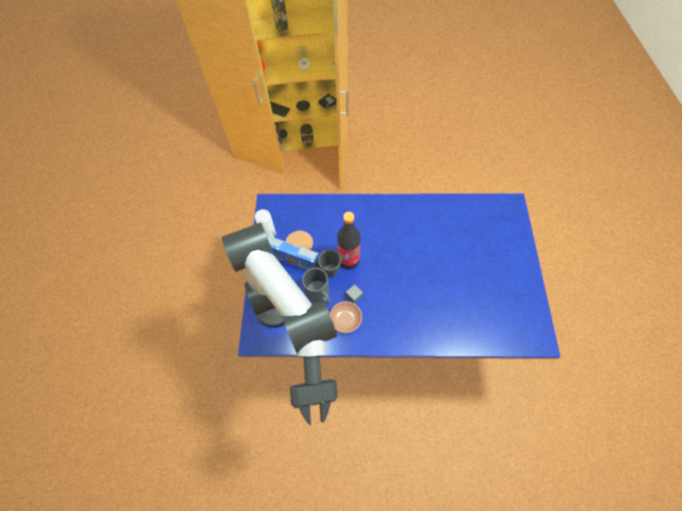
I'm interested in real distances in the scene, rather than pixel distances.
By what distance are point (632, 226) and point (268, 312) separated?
2.10 meters

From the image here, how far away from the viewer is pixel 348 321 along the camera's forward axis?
1407mm

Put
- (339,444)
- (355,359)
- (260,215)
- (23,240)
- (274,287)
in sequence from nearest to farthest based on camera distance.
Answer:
(274,287) < (260,215) < (339,444) < (355,359) < (23,240)

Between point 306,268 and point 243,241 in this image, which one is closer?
point 243,241

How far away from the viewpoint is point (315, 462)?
180.6 cm

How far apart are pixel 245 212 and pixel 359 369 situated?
1086 millimetres

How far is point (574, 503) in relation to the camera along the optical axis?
1720mm

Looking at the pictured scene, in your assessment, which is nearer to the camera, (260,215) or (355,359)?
(260,215)

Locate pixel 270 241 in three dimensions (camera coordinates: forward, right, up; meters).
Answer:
(1.449, -0.244, 0.049)

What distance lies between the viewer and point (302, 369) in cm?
198.4

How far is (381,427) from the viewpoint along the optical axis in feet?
6.12

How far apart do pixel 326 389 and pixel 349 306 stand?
1.260 feet

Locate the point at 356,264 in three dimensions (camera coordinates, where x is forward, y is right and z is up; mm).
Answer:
(1482, 56, -32)

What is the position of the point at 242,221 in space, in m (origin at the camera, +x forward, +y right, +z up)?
(2.358, -0.555, 0.195)

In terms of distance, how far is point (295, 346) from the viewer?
3.461 feet

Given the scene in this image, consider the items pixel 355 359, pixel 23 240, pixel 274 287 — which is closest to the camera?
pixel 274 287

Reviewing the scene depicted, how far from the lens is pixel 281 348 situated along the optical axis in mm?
1374

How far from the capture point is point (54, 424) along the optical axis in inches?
74.54

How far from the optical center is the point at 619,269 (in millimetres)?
2183

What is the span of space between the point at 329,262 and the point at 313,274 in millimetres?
98

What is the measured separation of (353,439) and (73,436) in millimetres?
1250

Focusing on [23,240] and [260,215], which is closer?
[260,215]

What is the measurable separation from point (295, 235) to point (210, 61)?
3.237 ft
